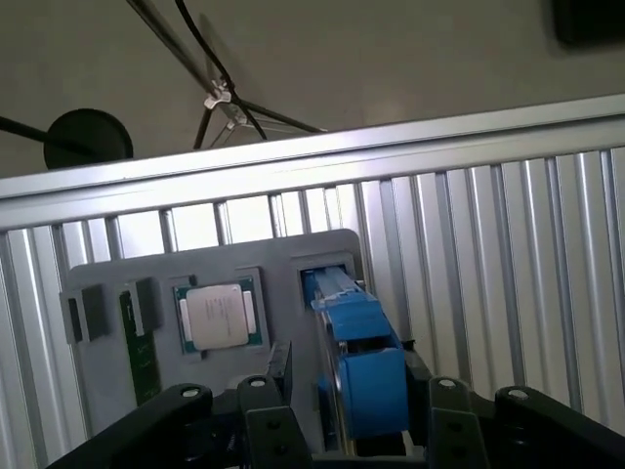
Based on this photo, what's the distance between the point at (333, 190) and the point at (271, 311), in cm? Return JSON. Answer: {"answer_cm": 9.6}
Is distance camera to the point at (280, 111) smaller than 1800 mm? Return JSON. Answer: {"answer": true}
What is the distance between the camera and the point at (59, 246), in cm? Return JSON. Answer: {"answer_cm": 27.7}
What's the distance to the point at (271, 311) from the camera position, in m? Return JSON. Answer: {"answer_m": 0.268}
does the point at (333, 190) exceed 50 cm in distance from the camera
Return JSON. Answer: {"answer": false}
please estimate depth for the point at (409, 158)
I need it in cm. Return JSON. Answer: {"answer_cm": 27.3}
